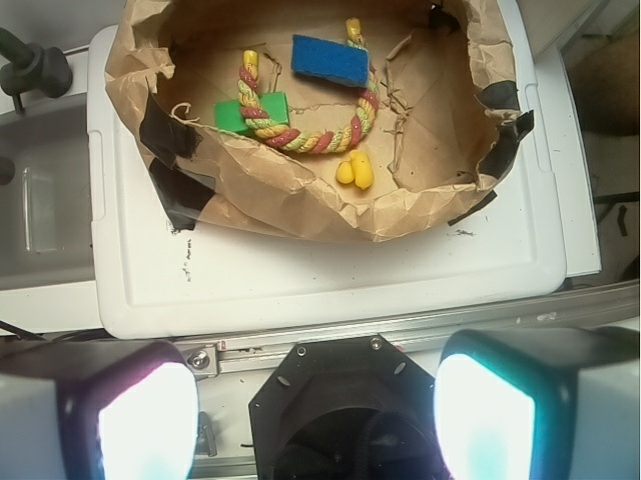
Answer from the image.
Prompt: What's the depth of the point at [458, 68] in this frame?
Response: The camera sees the point at [458, 68] at a depth of 27.5 centimetres.

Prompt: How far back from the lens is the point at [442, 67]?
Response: The camera's distance to the point at [442, 67] comes out to 28.3 centimetres.

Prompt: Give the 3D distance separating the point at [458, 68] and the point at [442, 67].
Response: Straight-line distance, the point at [458, 68] to the point at [442, 67]: 1.4 centimetres.

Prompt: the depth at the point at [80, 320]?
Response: The range from the camera to the point at [80, 320] is 28.3 centimetres.

